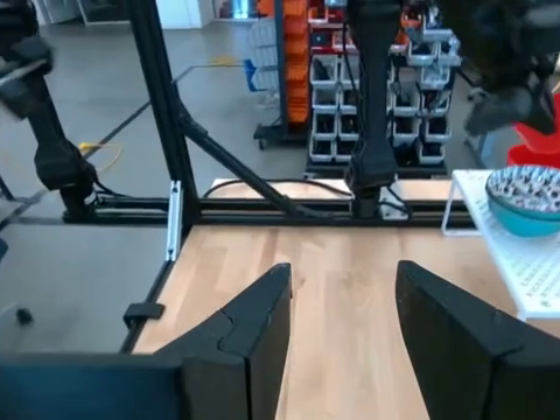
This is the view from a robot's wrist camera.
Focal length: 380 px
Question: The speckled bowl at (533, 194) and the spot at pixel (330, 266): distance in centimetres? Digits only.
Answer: 33.8

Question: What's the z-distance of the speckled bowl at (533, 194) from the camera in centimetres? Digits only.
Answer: 51.4

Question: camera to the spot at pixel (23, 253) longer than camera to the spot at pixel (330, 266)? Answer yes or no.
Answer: Yes

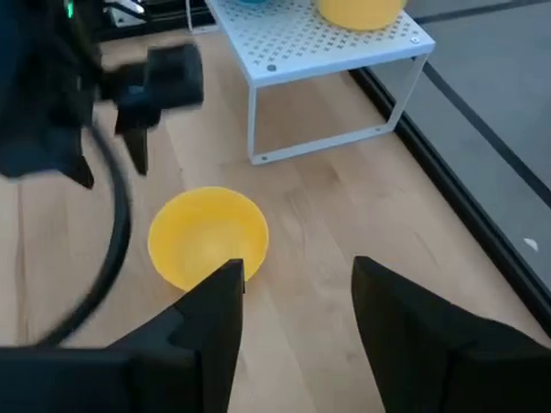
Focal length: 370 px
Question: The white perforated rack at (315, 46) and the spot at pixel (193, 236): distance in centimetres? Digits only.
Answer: 24.6

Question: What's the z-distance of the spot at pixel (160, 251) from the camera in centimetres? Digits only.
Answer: 37.3

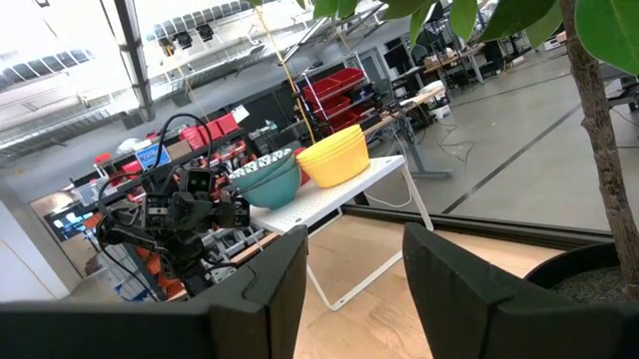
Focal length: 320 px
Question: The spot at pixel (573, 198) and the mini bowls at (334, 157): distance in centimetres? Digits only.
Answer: 197.5

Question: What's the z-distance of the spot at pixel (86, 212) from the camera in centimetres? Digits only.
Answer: 244.2

